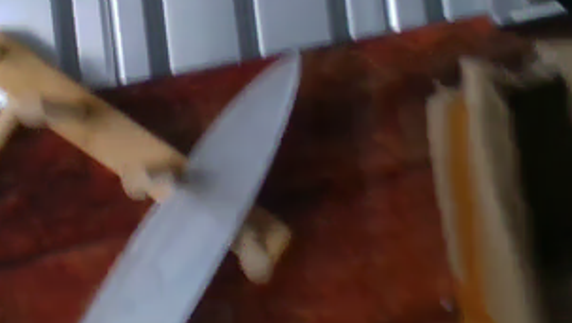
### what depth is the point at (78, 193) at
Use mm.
362

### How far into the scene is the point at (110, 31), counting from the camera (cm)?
36.6

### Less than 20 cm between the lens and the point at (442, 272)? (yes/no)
No.

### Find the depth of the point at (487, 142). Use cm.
24.6

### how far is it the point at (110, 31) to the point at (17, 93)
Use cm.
4.9

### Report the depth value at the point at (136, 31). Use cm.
36.7

